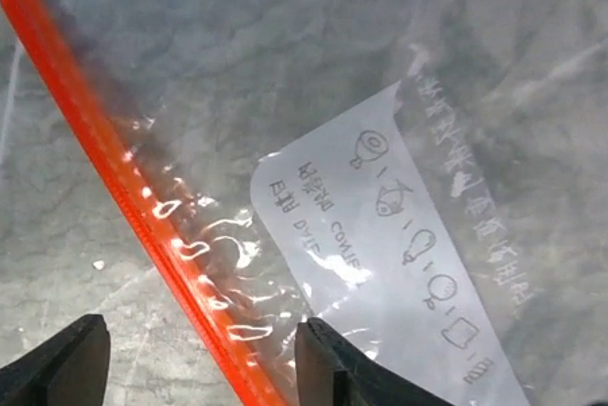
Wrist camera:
Operator: Quick check: fingertips to the white printed label, along the approach axis, how far? Answer in cm.
Robot: 5.8 centimeters
Operator: Is the white printed label on the gripper's line, within 2.4 centimeters? Yes or no?
Robot: No
